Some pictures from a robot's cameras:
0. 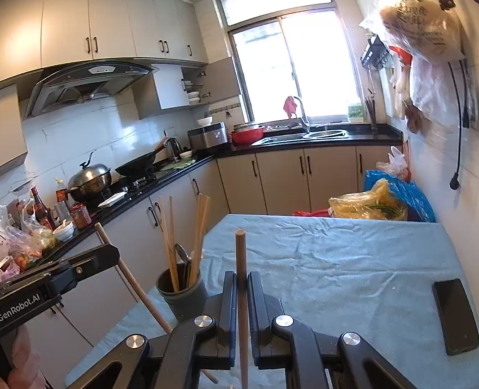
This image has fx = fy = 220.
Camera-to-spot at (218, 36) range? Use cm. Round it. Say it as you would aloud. one hundred eighty-two centimetres
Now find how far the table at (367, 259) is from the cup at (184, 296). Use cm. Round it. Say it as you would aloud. thirty-eight centimetres
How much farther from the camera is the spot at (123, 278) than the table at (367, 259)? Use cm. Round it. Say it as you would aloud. fifty-nine centimetres
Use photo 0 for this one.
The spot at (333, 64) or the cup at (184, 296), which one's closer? the cup at (184, 296)
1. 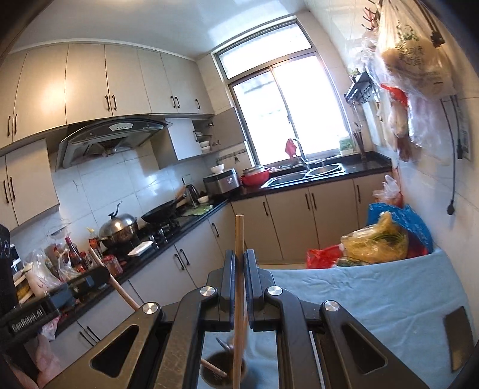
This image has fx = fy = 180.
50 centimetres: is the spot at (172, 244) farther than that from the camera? yes
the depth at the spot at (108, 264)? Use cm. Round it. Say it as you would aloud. seventy-three centimetres
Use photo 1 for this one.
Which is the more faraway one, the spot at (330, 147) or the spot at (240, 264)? the spot at (330, 147)
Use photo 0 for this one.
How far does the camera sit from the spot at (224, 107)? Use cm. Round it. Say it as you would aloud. two hundred fifteen centimetres
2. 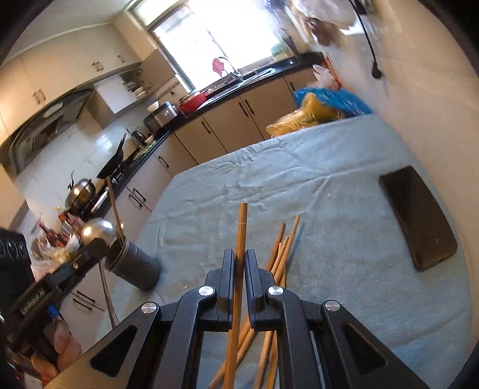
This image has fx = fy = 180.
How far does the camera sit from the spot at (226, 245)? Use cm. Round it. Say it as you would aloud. thirty-one centimetres
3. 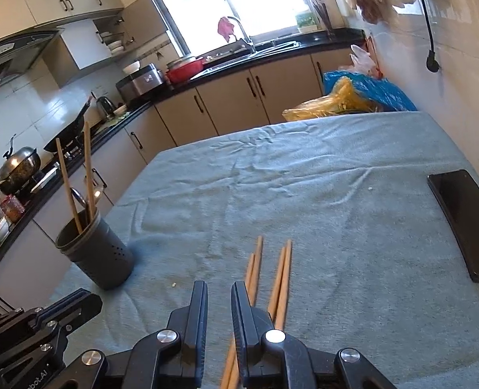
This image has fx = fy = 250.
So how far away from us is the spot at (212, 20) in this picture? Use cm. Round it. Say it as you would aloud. one hundred sixty-eight centimetres
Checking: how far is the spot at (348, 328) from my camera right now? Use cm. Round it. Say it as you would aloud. seventeen centimetres
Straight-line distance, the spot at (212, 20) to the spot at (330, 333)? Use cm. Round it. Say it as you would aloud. two hundred twenty centimetres
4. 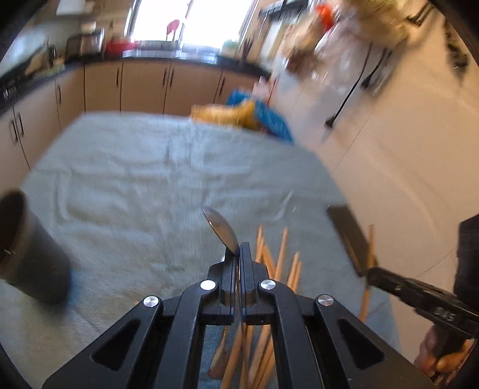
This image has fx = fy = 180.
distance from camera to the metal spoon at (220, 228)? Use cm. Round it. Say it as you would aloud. eleven centimetres
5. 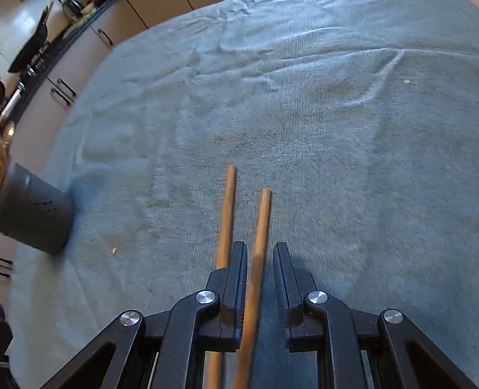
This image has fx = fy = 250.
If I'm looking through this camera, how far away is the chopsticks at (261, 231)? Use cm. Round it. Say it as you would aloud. fifteen centimetres
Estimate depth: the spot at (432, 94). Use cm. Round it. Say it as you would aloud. fourteen centimetres
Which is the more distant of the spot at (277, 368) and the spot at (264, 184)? the spot at (264, 184)
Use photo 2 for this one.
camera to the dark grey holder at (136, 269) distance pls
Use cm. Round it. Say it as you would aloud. twenty-nine centimetres
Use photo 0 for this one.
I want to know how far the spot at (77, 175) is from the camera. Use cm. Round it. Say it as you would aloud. one hundred one centimetres
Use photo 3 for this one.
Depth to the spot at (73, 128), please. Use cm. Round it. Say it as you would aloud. one hundred fourteen centimetres
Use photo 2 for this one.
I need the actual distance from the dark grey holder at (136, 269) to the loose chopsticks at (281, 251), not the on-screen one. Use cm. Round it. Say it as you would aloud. twenty-six centimetres
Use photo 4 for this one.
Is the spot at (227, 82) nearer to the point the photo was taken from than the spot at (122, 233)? no
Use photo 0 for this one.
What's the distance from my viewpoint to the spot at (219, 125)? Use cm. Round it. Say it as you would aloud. one hundred seventy-one centimetres
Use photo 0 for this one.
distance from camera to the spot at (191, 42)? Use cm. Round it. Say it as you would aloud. one hundred seventy-three centimetres
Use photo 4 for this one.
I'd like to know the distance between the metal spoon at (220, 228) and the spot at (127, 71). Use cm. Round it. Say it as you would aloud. one hundred forty-three centimetres
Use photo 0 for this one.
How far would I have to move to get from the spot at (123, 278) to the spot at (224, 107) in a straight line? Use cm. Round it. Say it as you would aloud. one hundred eighty-three centimetres
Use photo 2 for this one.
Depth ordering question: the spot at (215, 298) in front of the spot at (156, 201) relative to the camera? yes
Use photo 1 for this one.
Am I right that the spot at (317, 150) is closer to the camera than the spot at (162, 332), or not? no
